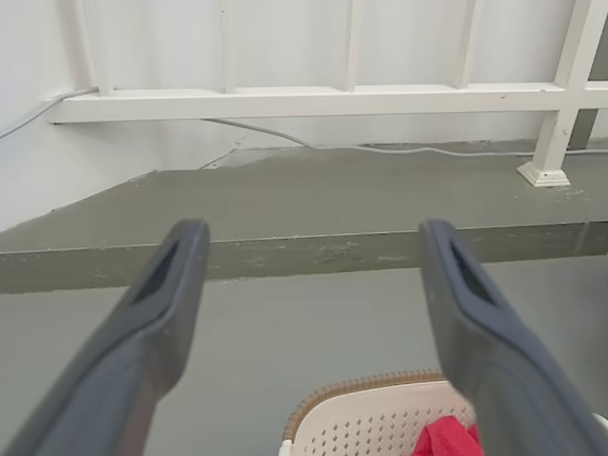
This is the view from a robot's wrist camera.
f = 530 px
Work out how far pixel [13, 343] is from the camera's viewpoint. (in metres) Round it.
about 0.73 metres

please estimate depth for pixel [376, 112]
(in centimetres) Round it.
about 88 centimetres

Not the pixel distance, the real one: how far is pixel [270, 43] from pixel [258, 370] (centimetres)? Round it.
about 66 centimetres

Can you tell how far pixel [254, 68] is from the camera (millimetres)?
about 1068 millimetres

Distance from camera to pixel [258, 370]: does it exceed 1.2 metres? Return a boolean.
false

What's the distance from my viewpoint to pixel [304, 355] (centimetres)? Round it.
about 73 centimetres

